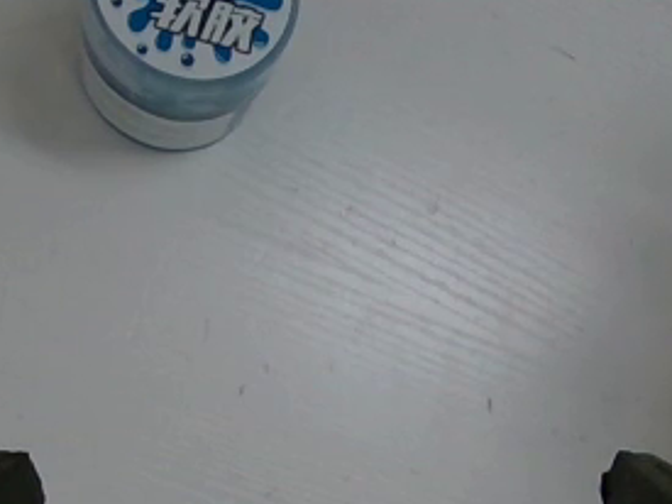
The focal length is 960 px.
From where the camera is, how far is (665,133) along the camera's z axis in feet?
1.346

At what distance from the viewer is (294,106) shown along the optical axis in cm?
36.9

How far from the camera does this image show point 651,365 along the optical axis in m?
0.392

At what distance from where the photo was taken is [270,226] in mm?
359

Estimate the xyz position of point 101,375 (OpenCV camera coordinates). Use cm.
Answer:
(-8.2, 4.3, 33.4)

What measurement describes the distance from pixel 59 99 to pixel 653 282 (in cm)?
24.4

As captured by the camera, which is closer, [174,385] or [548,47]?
[174,385]

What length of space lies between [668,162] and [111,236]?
0.762 feet

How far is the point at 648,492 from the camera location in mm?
129

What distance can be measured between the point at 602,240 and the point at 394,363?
4.09 inches

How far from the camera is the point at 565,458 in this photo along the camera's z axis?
1.230 ft

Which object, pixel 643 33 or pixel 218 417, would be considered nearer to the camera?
pixel 218 417

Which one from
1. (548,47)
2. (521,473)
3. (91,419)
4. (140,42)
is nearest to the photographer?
(140,42)

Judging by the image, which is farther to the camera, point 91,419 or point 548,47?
point 548,47

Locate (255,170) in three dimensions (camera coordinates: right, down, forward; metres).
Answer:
(-0.030, -0.029, 0.361)

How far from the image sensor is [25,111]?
0.343 meters

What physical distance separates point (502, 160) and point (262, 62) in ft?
0.427

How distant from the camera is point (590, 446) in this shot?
1.242 ft

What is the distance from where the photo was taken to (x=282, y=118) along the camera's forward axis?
36.7 cm

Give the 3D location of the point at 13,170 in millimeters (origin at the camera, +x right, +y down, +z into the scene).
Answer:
(-111, -28, 338)

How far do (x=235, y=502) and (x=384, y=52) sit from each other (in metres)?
0.181

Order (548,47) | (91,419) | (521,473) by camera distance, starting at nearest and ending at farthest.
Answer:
(91,419) → (521,473) → (548,47)

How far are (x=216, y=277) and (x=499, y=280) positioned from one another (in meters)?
0.112
